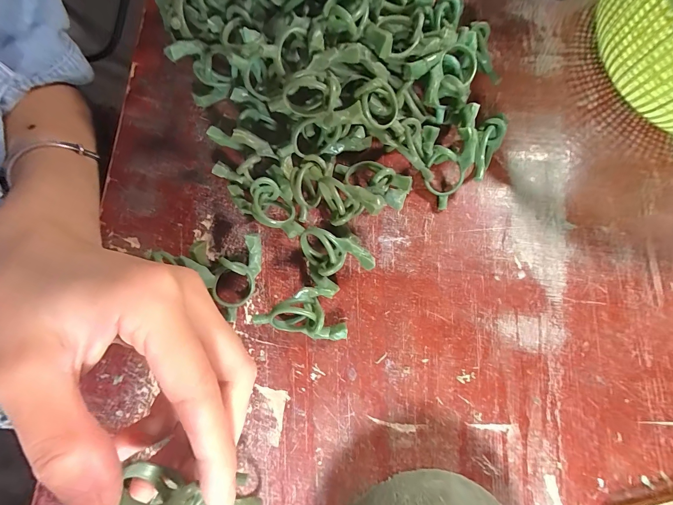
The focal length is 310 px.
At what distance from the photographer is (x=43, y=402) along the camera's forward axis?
0.095 m

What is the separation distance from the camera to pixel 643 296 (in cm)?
19.0

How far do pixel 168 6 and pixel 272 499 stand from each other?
0.294 metres

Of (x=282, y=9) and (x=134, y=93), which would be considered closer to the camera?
(x=282, y=9)

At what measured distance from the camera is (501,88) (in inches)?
8.17

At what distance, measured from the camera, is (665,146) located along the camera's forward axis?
206 mm

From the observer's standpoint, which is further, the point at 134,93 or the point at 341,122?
the point at 134,93

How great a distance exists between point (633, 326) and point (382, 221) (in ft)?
0.538

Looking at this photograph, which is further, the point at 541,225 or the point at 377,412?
the point at 541,225

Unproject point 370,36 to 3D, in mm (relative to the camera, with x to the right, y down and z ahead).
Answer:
(17, -109, 156)

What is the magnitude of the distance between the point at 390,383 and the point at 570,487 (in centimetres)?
11.3

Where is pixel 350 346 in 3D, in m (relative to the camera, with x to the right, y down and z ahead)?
(0.008, 0.055, 0.181)

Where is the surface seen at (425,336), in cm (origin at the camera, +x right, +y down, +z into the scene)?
(5.3, 5.0, 18.3)

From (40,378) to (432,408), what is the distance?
0.174 meters

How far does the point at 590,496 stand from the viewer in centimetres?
17.0

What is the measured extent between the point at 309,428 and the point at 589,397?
162 mm

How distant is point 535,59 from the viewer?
0.702 ft

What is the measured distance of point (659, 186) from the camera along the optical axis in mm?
203

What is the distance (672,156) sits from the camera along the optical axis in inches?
8.09

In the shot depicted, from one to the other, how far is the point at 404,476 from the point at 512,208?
0.170m

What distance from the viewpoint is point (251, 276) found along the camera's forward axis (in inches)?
6.86
